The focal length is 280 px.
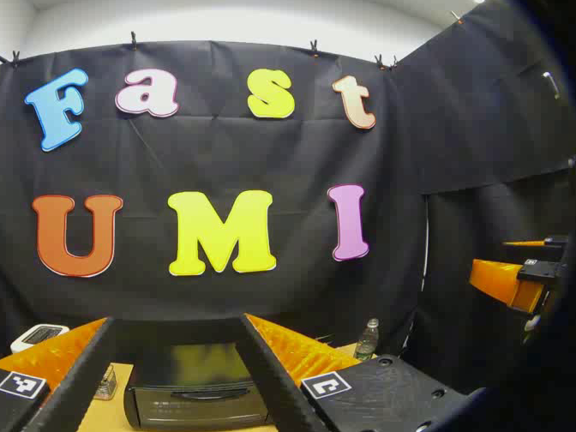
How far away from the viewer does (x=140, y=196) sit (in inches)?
27.11

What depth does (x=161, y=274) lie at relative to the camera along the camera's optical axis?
68.0 centimetres

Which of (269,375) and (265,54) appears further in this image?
(265,54)

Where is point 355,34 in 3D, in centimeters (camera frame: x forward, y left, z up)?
(117.9, -50.3, 107.1)

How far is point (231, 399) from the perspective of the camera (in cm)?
35.7

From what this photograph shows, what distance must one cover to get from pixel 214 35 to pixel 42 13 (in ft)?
4.11

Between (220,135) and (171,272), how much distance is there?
494 millimetres

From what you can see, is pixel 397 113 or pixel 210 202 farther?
pixel 397 113

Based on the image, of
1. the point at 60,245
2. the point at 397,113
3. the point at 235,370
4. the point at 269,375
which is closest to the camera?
the point at 269,375

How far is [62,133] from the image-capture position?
23.56 inches

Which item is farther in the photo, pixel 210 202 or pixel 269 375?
pixel 210 202

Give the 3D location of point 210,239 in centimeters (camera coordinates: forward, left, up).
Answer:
(74.9, 21.7, -7.7)

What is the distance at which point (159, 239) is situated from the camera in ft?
2.27

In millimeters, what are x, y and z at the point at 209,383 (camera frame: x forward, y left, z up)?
(382, 100, -333)

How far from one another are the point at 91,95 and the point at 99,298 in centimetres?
75.4

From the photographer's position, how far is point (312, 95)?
0.94 metres

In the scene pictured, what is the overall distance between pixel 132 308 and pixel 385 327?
892 mm

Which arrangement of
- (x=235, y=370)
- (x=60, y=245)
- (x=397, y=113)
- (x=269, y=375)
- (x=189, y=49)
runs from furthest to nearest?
(x=397, y=113), (x=189, y=49), (x=60, y=245), (x=235, y=370), (x=269, y=375)

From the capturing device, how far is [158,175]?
0.71 m

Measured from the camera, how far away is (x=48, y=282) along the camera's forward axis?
0.53 m

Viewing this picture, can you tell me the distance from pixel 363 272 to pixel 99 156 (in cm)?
97.1

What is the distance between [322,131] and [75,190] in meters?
0.83

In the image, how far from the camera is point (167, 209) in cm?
71.4
